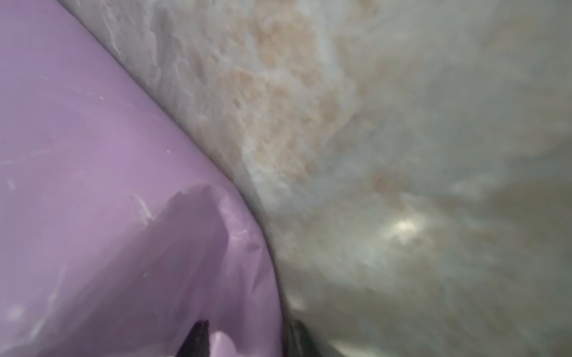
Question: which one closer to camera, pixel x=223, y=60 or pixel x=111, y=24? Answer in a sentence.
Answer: Between pixel x=223, y=60 and pixel x=111, y=24, the lens is nearest to pixel x=223, y=60.

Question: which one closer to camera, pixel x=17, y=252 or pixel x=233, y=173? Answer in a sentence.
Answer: Between pixel x=17, y=252 and pixel x=233, y=173, the lens is nearest to pixel x=17, y=252.

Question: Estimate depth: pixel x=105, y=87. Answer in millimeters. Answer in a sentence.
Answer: From the look of it, pixel x=105, y=87 is 89 millimetres from the camera.

